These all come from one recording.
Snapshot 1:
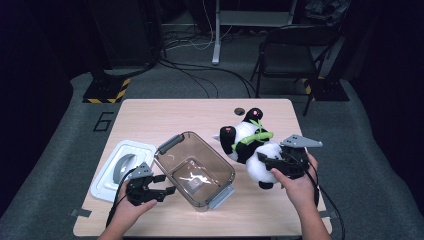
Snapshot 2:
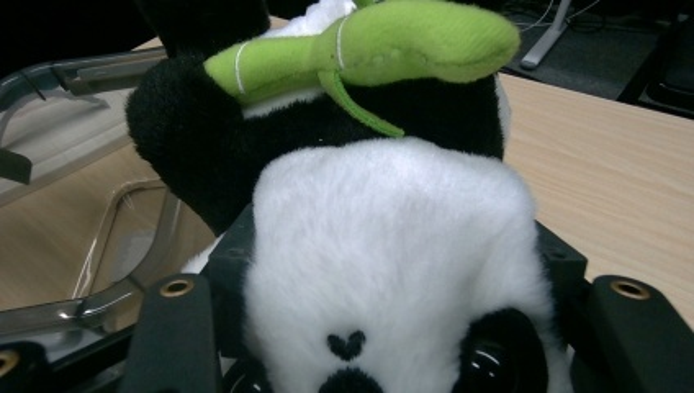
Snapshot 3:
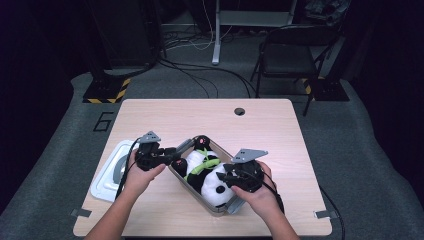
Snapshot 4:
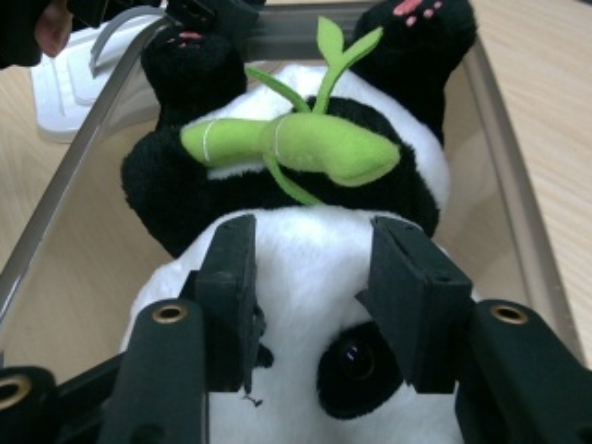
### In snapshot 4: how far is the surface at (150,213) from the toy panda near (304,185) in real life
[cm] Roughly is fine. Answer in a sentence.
The straight-line distance between the toy panda near (304,185) and the surface at (150,213) is 7 centimetres.

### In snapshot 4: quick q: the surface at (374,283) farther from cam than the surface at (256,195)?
No.

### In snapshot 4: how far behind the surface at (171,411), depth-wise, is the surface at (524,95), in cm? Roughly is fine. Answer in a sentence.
How much farther the surface at (524,95) is than the surface at (171,411) from the camera: 30 centimetres.

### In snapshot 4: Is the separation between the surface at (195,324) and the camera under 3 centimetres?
No.

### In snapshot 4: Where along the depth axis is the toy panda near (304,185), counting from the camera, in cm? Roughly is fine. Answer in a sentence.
The toy panda near (304,185) is at a depth of 14 centimetres.

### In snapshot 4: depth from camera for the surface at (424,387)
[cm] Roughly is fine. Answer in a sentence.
Along the camera's viewing axis, the surface at (424,387) is 8 centimetres out.

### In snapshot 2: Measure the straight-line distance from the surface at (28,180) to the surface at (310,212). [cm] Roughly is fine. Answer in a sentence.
Taking depth into account, the surface at (28,180) and the surface at (310,212) are 35 centimetres apart.

